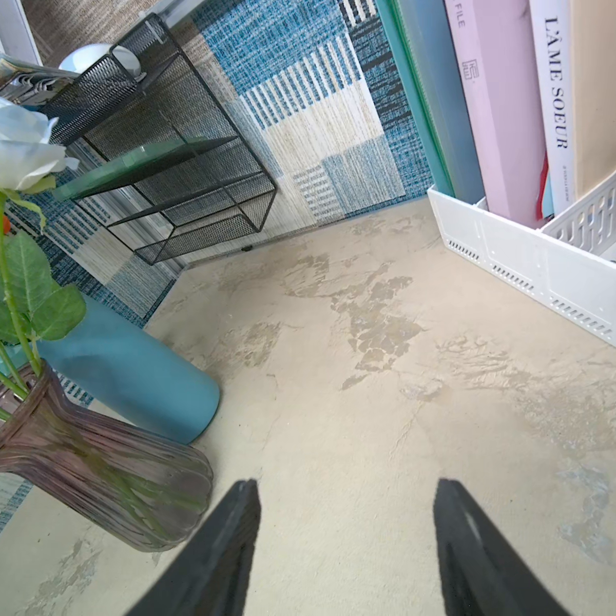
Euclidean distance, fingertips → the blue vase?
40.3 centimeters
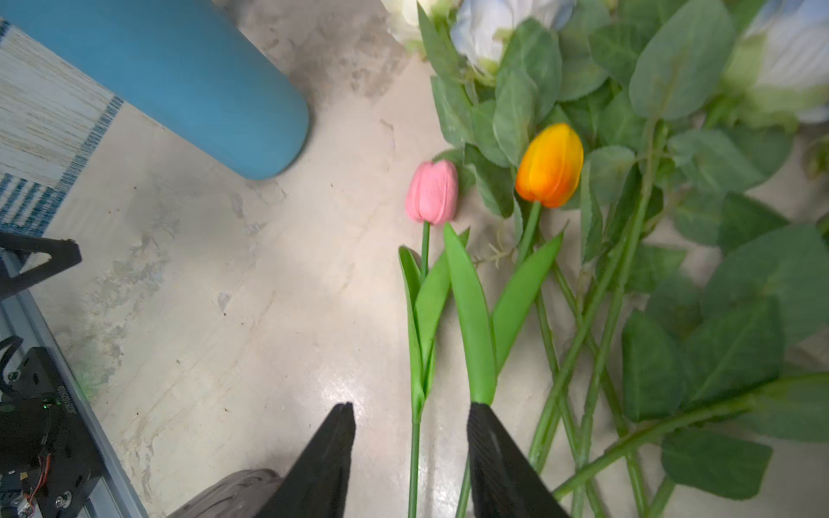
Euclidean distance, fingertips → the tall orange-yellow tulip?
15.2 centimeters
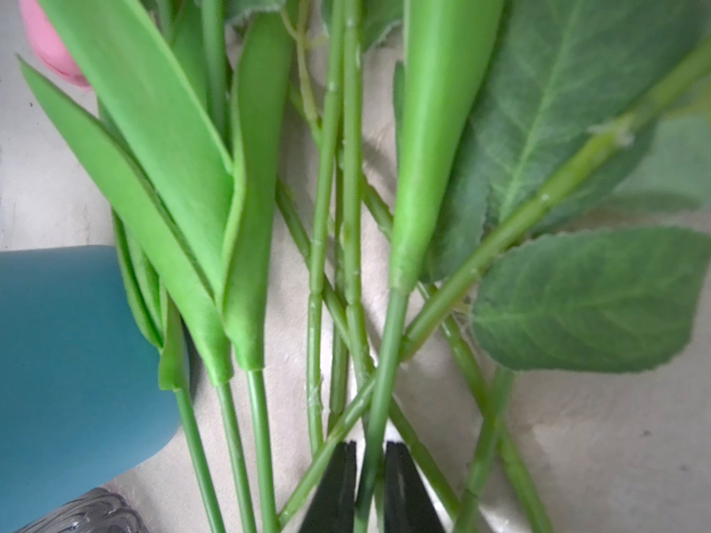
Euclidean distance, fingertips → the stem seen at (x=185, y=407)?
8.4 centimeters
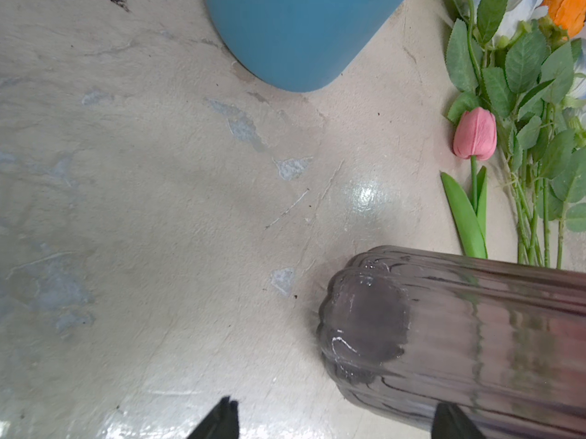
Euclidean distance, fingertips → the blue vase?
16.2 centimeters
